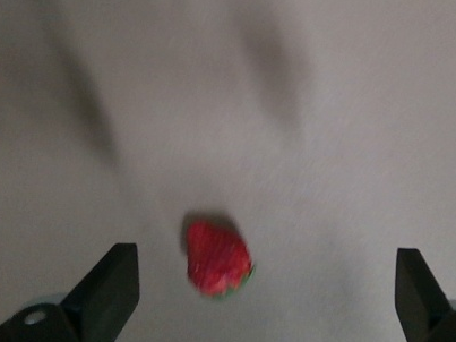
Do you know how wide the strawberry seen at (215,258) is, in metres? The real width of the strawberry seen at (215,258) is roughly 0.030 m.
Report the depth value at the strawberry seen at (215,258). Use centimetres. Looking through the camera, the strawberry seen at (215,258) is about 21.1 cm away.
